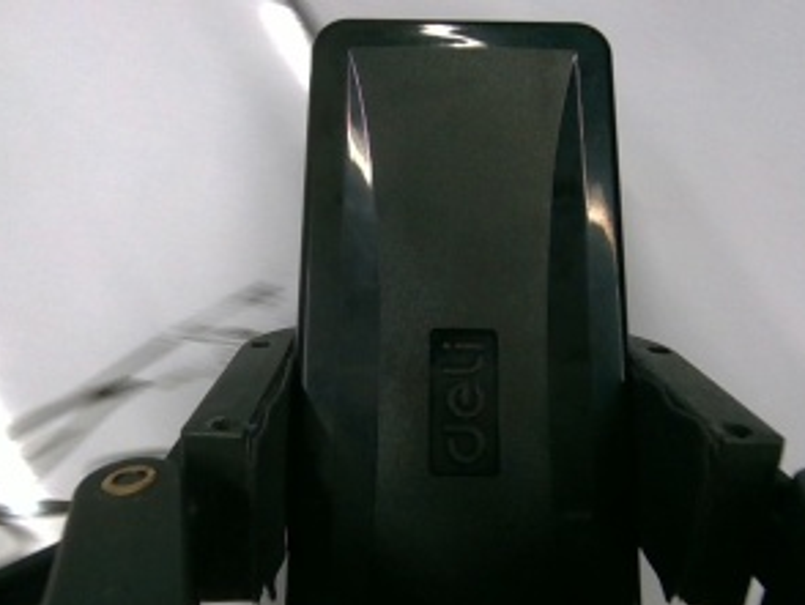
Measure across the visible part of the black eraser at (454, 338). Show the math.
Physical size: about 4.2 cm
Opposite edges: (299, 338), (622, 338)
Size in the image = 622 - 299 = 323 px
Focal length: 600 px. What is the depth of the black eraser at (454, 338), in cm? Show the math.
Distance = focal length * physical size / size in the image = 600 * 4.2 / 323 = 7.8 cm
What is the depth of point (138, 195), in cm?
11.9
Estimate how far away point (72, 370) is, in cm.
11.1
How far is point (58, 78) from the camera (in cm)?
12.1
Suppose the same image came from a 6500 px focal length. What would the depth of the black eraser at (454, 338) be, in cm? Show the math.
Distance = focal length * physical size / size in the image = 6500 * 4.2 / 323 = 84.5 cm
